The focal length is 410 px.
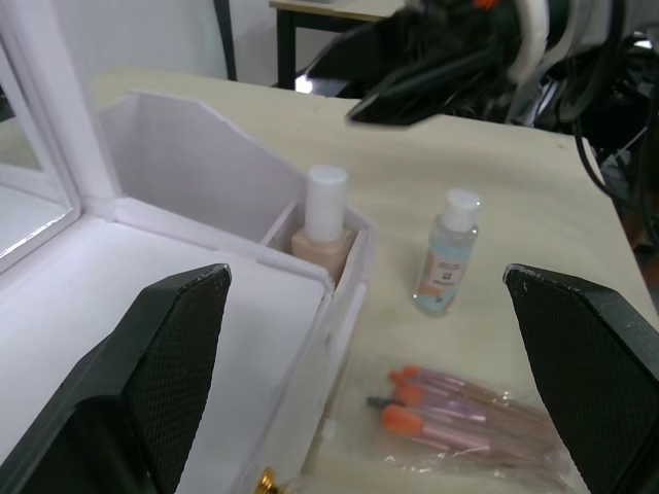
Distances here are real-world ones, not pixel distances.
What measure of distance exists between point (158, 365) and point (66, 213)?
15.7 cm

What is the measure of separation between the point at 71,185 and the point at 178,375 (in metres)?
0.15

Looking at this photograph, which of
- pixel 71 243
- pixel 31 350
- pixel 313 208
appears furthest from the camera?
pixel 313 208

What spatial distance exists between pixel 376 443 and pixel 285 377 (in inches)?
4.89

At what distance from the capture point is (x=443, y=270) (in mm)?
277

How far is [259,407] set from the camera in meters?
0.12

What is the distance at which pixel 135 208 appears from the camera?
0.598 ft

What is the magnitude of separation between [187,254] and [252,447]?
0.300ft

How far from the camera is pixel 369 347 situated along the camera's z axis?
28.5cm

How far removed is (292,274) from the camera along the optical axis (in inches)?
6.72

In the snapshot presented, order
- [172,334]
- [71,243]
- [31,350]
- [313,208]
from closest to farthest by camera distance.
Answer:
[172,334], [31,350], [71,243], [313,208]

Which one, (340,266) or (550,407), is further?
(340,266)

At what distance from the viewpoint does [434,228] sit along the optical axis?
27.0 centimetres

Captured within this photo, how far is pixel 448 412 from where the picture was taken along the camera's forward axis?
0.24 metres

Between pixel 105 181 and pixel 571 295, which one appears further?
pixel 105 181

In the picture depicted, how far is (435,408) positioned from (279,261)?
0.486 feet

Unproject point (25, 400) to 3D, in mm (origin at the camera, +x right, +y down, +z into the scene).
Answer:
(-93, 49, 124)

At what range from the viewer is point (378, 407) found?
24.7 centimetres

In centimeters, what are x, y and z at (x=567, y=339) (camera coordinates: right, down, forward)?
(4.5, 1.8, 7.6)

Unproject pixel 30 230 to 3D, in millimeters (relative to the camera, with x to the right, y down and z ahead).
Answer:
(-130, -6, 177)

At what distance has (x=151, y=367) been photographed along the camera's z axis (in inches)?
2.40

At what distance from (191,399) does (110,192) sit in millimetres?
138

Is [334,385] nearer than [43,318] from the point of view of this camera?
No
